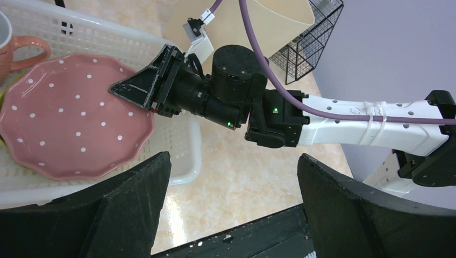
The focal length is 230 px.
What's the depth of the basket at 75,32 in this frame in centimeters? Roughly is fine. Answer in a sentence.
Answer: I'd estimate 35 cm.
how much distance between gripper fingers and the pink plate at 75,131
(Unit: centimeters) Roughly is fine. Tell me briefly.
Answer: approx 31 cm
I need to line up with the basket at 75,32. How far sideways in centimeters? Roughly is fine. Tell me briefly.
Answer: 24 cm to the left, more or less.
